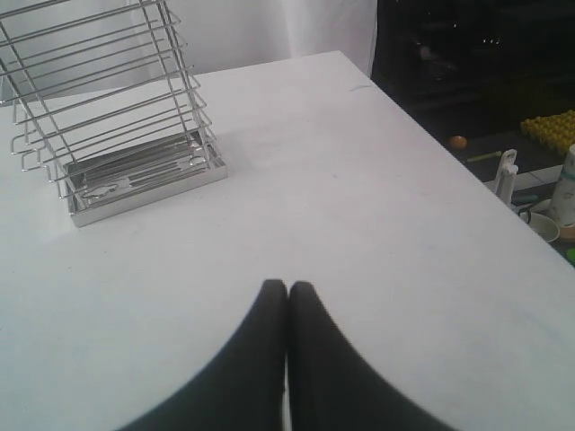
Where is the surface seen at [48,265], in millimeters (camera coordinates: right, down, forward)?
(-203, 59, 381)

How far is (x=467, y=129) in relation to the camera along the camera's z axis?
6.623ft

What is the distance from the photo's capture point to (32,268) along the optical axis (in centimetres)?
38.1

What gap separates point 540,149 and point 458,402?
1.88m

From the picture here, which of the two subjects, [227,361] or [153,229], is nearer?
[227,361]

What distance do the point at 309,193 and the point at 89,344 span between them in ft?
0.72

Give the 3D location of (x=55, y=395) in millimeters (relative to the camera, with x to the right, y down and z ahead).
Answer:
(-145, 125, 280)

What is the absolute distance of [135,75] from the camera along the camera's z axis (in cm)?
74.7

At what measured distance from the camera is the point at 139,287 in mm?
348

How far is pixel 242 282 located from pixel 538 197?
1.54 m

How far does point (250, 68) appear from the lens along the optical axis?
70.7 centimetres

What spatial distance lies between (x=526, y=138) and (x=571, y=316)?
1868 millimetres

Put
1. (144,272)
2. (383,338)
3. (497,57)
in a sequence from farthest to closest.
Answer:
(497,57)
(144,272)
(383,338)

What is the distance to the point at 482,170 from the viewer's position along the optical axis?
176.6 centimetres

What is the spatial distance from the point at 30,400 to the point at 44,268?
0.13 metres

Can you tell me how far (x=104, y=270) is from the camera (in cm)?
36.8

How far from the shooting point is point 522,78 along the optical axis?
232.7 centimetres

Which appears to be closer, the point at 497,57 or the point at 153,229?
the point at 153,229

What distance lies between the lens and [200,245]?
38.0cm

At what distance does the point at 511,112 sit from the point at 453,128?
0.32m

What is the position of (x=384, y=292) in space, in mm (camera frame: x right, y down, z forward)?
(70, 68, 315)

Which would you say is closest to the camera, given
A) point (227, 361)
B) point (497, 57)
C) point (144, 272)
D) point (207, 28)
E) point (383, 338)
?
point (227, 361)

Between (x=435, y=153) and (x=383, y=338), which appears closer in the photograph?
(x=383, y=338)
